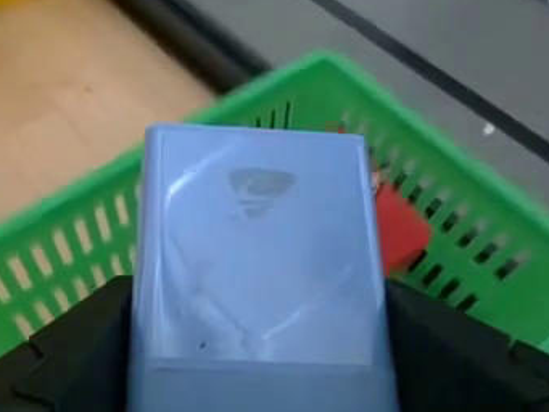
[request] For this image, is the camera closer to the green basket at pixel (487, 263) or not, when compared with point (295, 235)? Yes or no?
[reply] No
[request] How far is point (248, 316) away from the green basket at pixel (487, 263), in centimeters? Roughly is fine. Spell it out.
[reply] Ten centimetres
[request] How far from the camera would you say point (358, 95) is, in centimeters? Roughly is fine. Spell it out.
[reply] Seventeen centimetres
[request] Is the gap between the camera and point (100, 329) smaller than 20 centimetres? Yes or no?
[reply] Yes
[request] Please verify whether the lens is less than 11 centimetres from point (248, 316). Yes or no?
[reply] Yes
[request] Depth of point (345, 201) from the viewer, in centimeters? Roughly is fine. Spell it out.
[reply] Ten centimetres
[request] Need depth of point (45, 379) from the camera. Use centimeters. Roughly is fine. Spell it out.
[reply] Six centimetres
